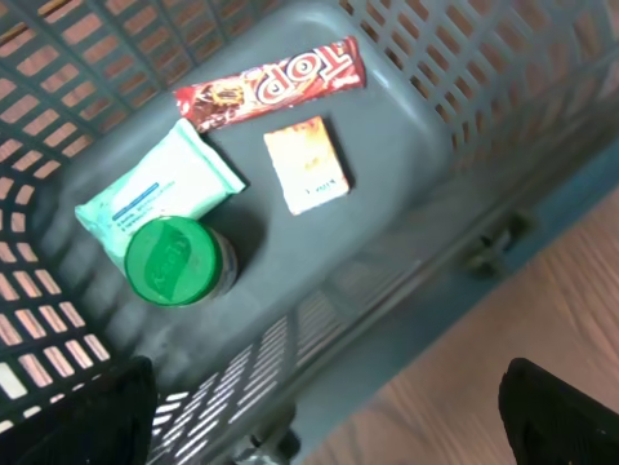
For the basket at pixel (507,78) to end up at the round green lid, does it shift right or left? Answer: left
Toward the basket at pixel (507,78), does the round green lid need to move up or down in the image? Answer: up
